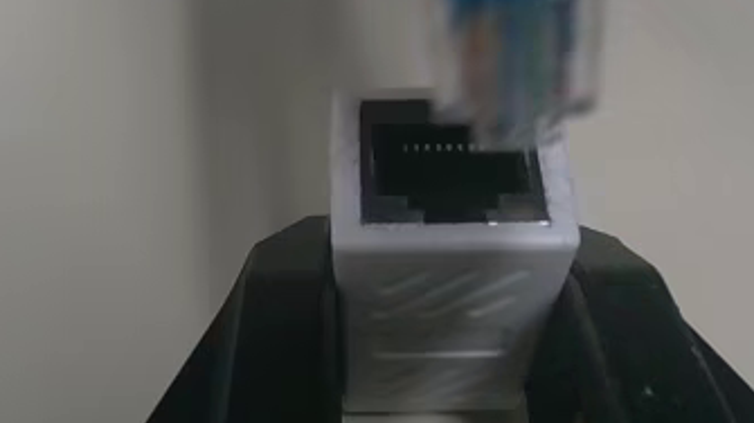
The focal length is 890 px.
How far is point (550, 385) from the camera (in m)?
0.08
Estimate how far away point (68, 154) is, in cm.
11.6
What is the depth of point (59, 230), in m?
0.11
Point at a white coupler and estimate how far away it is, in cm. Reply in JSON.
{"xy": [449, 230], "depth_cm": 7.3}
